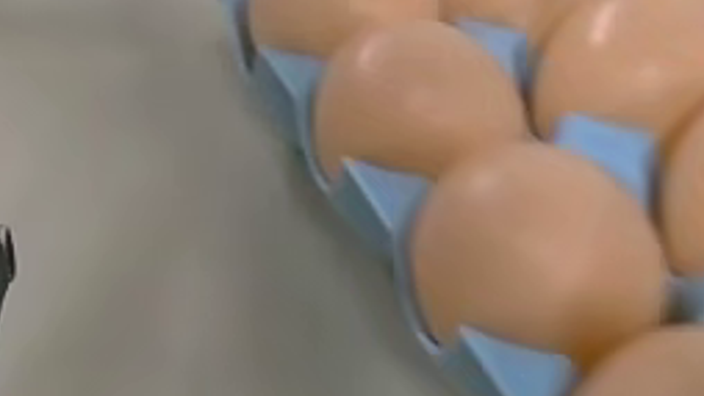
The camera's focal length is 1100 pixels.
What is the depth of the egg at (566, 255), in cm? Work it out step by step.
Real size ≈ 4.2 cm
Endpoints: (415, 229), (663, 272)
Size in pixels = √((663 − 415)² + (272 − 229)²) = 252 px
Distance from the camera = focal length × real size / size in pixels = 1100 × 4.2 / 252 = 18.3 cm
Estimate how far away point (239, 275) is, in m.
0.224
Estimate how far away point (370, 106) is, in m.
0.210
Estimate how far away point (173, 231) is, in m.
0.233
